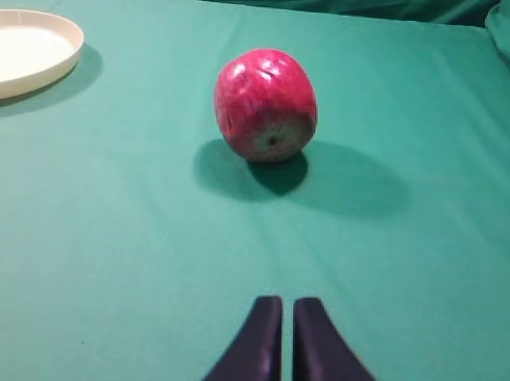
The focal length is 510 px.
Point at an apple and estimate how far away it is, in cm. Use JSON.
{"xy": [265, 104], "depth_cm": 35.5}
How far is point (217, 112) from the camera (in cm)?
38.3
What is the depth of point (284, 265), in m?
0.315
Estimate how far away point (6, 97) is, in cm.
44.4
